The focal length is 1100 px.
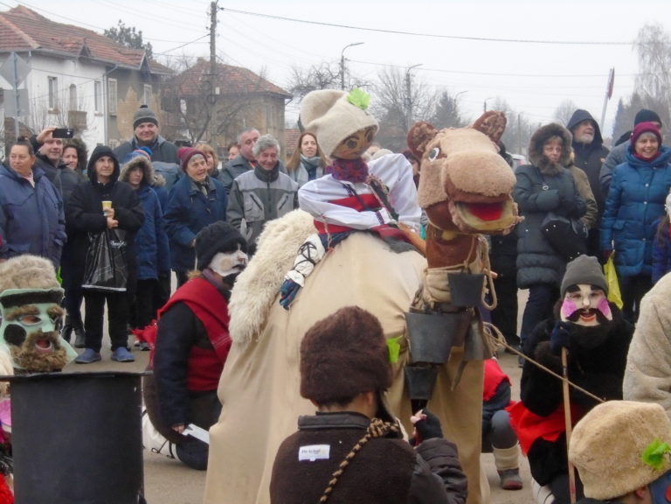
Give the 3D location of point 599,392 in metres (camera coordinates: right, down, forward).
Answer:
(1.18, 0.63, 4.91)

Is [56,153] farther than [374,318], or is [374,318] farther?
[56,153]

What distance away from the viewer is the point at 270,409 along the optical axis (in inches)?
174

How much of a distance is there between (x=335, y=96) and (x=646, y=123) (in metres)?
4.76

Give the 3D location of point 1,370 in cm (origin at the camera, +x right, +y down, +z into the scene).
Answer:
(-142, 50, 466)

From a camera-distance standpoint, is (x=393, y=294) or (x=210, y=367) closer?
(x=393, y=294)

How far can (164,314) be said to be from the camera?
6.16 metres

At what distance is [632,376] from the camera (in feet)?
14.6

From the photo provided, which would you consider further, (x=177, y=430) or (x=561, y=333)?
(x=177, y=430)

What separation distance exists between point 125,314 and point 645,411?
611 centimetres

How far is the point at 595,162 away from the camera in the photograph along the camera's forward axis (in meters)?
9.72

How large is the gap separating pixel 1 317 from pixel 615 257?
516 centimetres

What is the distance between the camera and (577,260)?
511cm

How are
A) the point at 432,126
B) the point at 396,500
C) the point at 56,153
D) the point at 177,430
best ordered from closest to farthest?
the point at 396,500 < the point at 432,126 < the point at 177,430 < the point at 56,153

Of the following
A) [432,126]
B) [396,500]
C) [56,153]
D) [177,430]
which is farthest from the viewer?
[56,153]

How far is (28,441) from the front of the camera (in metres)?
4.30

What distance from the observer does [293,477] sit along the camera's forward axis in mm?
3162

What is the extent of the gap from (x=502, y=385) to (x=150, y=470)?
2.12m

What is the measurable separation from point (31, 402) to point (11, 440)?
32cm

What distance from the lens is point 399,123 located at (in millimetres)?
40000

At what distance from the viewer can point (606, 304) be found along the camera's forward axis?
16.3 feet

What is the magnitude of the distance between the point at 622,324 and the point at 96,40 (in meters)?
48.6

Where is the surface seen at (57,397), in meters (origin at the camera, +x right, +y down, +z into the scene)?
(-1.09, 0.57, 4.29)
